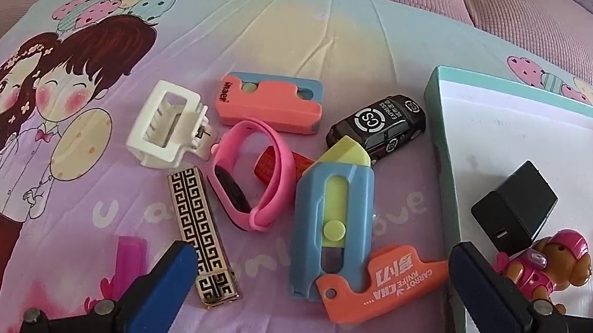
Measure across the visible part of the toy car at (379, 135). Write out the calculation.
Physical size ≈ 3.4 cm
Edges: (363, 108), (391, 153)
Apparent size = sqrt((391 - 363)^2 + (153 - 108)^2) = 53 px
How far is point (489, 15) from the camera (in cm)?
37.7
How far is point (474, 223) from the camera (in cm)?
17.1
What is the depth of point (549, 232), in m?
0.168
